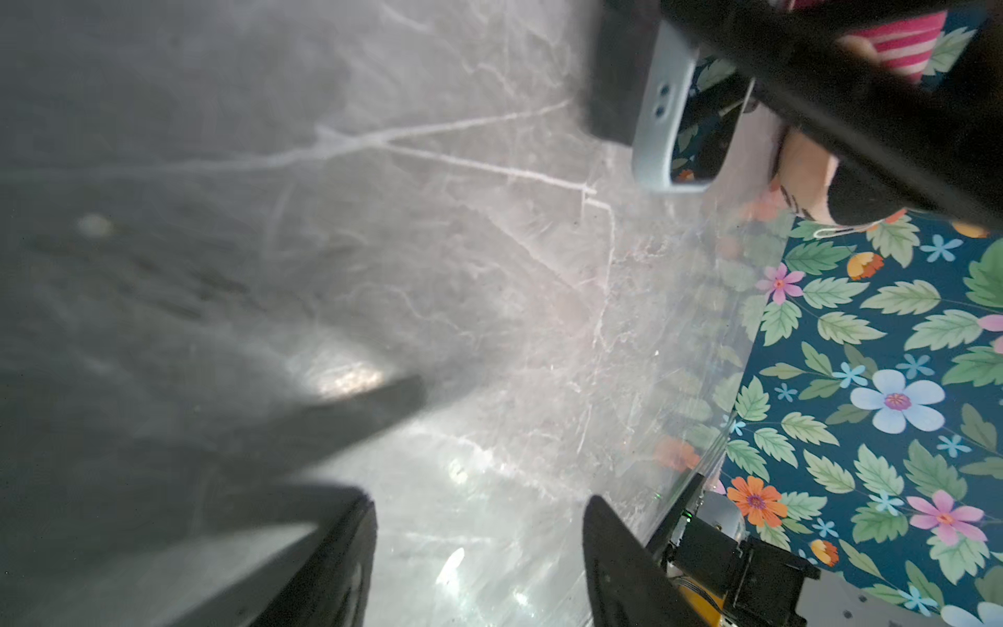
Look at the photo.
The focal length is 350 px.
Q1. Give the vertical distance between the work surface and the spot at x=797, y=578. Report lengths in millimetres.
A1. 117 millimetres

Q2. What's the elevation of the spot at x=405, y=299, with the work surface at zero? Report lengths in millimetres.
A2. 0 millimetres

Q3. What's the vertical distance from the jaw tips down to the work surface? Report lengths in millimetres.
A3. 23 millimetres

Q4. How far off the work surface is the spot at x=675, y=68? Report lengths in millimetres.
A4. 23 millimetres

